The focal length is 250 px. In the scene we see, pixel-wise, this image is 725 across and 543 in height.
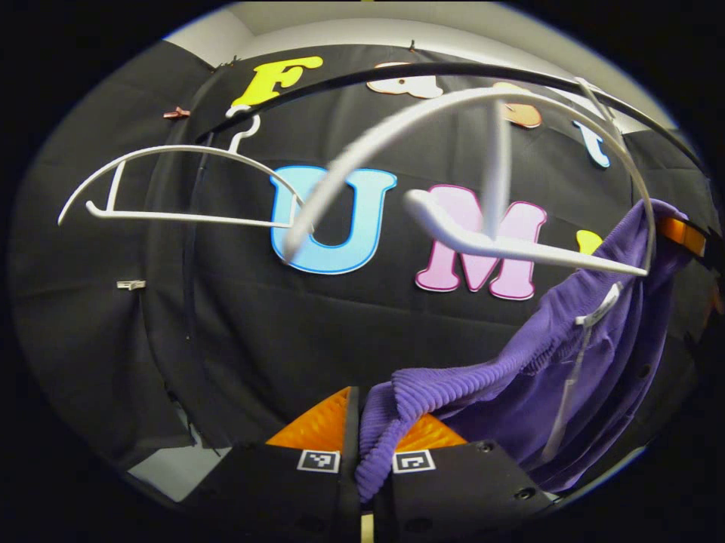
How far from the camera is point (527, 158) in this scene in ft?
1.618

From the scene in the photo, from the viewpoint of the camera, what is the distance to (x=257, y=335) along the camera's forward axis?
0.574 meters

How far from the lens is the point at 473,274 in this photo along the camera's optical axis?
51.3 centimetres

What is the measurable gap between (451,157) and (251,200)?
53.5cm

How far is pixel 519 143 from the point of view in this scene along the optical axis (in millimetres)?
492

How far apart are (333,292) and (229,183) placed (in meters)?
0.467

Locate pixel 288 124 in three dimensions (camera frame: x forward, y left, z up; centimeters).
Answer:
(55.0, 21.5, 48.0)

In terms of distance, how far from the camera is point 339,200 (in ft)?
1.771

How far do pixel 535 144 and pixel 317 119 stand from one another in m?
0.646

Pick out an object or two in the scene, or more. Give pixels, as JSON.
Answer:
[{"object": "white hanger", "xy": [487, 182]}, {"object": "black rail", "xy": [457, 72]}, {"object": "purple sweater", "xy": [563, 377]}]

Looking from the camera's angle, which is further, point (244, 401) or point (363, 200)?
point (244, 401)

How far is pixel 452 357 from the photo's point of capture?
532 millimetres

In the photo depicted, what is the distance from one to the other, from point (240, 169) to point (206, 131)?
1.101 feet

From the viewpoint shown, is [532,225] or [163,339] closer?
[532,225]

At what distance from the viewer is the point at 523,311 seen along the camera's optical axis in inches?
20.01

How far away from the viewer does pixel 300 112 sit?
0.545 meters

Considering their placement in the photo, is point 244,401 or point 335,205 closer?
point 335,205

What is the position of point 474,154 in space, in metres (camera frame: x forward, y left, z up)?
(0.512, -0.291, 0.346)
